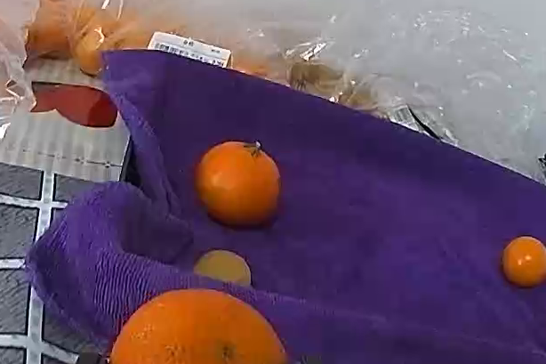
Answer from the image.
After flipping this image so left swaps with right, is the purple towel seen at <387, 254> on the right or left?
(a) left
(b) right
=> a
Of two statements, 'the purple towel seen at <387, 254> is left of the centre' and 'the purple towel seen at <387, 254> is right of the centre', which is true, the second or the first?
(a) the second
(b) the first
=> a
